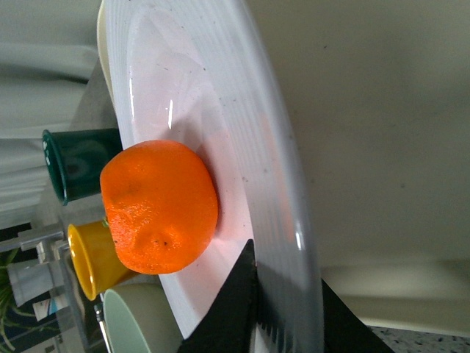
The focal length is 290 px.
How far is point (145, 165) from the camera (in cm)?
14.5
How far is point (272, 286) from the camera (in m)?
0.070
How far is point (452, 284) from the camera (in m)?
0.097
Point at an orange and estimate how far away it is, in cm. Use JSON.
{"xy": [158, 194], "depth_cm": 14.0}
